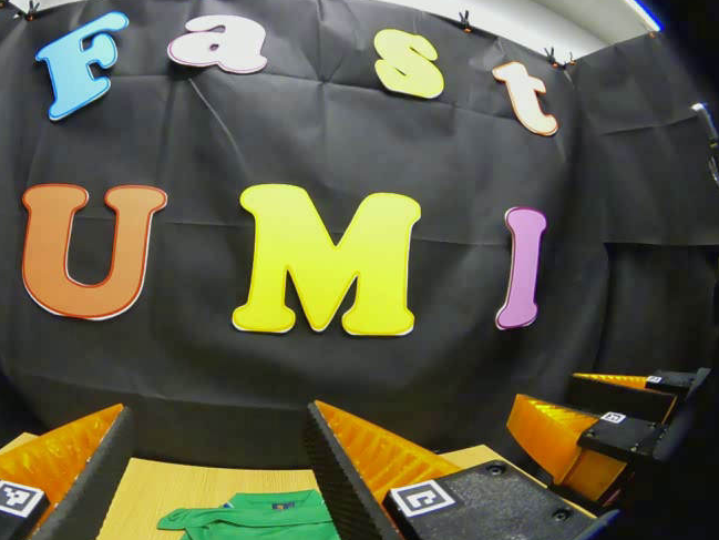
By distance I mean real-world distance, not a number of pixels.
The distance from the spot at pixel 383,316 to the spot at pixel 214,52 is 709 mm.
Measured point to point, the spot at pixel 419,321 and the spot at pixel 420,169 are 335 mm apart.
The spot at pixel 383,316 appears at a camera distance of 646 mm.
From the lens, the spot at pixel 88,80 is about 488 mm away.
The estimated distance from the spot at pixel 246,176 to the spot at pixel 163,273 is 249 mm.
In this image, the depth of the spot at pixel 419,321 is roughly 671 mm.
